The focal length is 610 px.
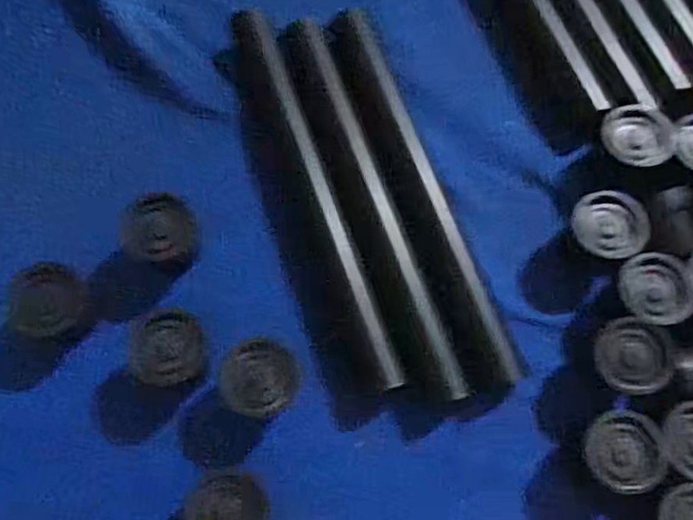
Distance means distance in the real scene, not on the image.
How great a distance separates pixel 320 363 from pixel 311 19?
19.2 cm

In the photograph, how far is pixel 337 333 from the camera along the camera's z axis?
11.88 inches

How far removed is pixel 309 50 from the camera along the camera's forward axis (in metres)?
0.341

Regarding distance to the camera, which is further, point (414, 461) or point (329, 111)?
point (329, 111)

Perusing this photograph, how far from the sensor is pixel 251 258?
31.6 centimetres

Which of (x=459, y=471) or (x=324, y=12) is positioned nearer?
(x=459, y=471)

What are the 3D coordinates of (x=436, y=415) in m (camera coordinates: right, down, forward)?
(0.045, 0.078, 0.305)

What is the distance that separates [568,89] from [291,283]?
191 millimetres

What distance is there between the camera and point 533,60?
354 mm

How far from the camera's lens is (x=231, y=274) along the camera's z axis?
0.311 m

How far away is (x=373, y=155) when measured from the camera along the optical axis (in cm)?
32.4

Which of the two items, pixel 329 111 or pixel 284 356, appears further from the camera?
pixel 329 111

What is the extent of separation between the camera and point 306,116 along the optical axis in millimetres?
328

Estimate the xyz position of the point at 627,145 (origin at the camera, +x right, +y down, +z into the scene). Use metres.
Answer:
(0.147, -0.060, 0.322)

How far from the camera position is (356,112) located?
33.1 cm

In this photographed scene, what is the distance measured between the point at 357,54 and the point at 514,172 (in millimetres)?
109

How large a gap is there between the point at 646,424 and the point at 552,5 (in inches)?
9.21

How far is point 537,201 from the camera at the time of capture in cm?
33.8

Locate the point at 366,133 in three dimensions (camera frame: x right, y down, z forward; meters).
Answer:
(0.011, -0.068, 0.328)

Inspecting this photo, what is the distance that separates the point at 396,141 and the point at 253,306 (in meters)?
0.115

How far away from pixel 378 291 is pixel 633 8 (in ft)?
0.754
